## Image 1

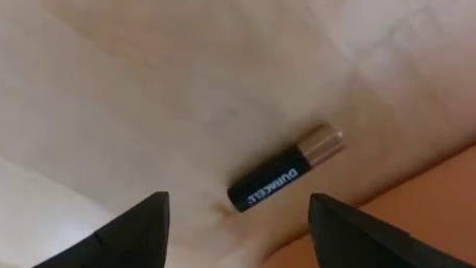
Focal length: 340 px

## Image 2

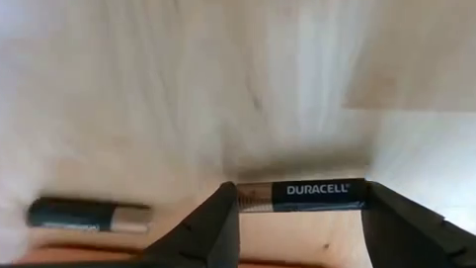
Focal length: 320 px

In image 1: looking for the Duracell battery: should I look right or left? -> right
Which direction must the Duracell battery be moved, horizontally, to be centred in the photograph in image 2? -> right
